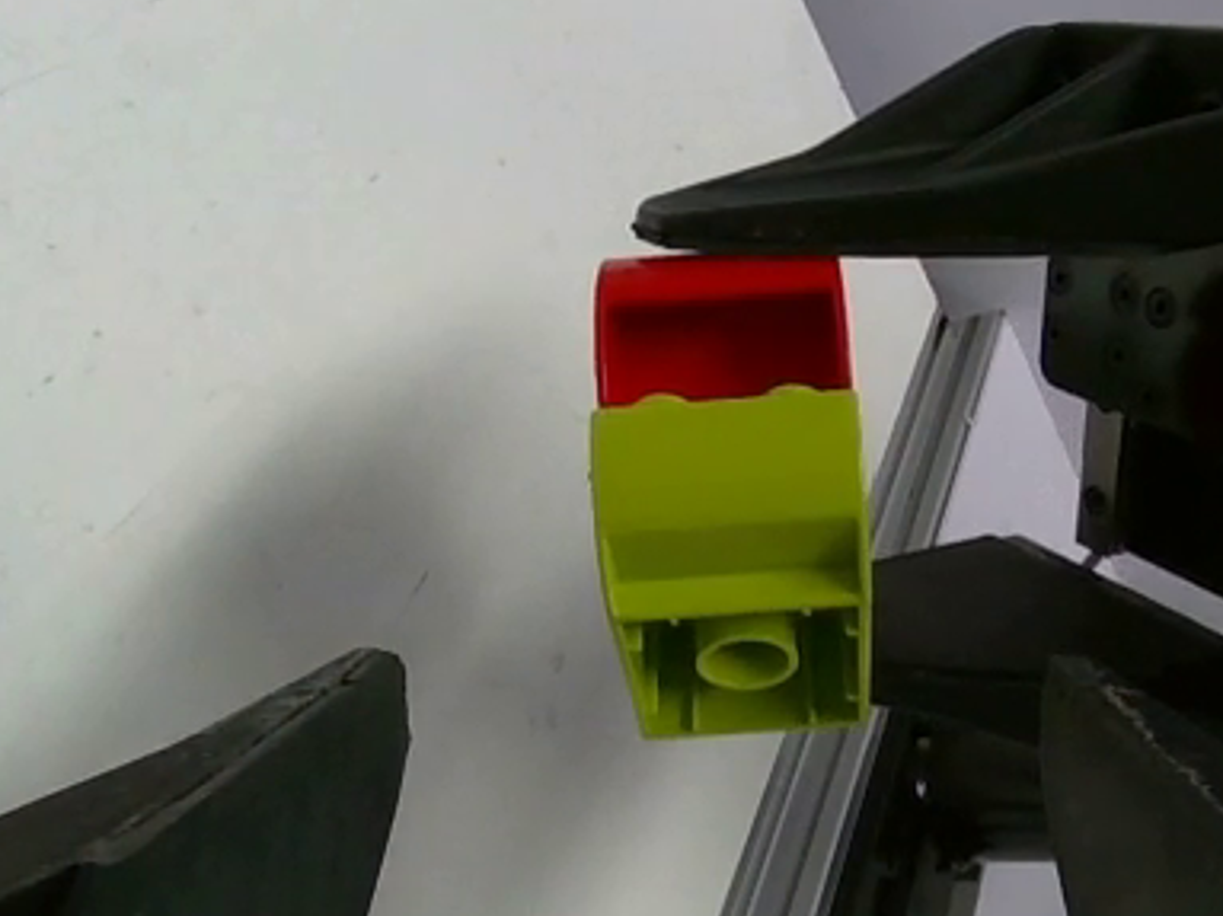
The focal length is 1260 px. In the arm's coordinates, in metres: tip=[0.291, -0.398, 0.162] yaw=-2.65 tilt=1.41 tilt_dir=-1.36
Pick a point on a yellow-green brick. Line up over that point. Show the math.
Yellow-green brick: at (732, 515)
Where the gripper would land: (34, 784)
Gap right in the picture ≈ -0.009 m (as if seen from straight overhead; perspective puts the point's pixel right of the landing spot)
Gap up in the picture ≈ 0.016 m
Picture right, in the arm's axes = (cos(yaw), sin(yaw)) = (cos(-2.65), sin(-2.65)) = (-0.882, -0.472)
Picture up, in the arm's axes = (-sin(yaw), cos(yaw)) = (0.472, -0.882)
Move = gap right × picture right + gap up × picture up = -0.009 × (-0.882, -0.472) + 0.016 × (0.472, -0.882) = (0.015, -0.010) m
New position = tip + move = (0.291, -0.398) + (0.015, -0.010) = (0.306, -0.408) m
Length of the move = √(0.015² + (-0.010)²) = 0.018 m
Already lined up (within 0.02 m)? 0.018 < 0.02, so yes
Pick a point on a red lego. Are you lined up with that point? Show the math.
Red lego: at (704, 330)
Where the gripper would land: (34, 784)
Gap right in the picture ≈ -0.005 m (as if seen from straight overhead; perspective puts the point's pixel right of the landing spot)
Gap up in the picture ≈ 0.046 m
Picture right, in the arm's axes = (cos(yaw), sin(yaw)) = (cos(-2.65), sin(-2.65)) = (-0.882, -0.472)
Picture up, in the arm's axes = (-sin(yaw), cos(yaw)) = (0.472, -0.882)
Move = gap right × picture right + gap up × picture up = -0.005 × (-0.882, -0.472) + 0.046 × (0.472, -0.882) = (0.026, -0.038) m
New position = tip + move = (0.291, -0.398) + (0.026, -0.038) = (0.317, -0.436) m
Length of the move = √(0.026² + (-0.038)²) = 0.046 m
Lined up (within 0.02 m)? 0.046 ≥ 0.02, so no
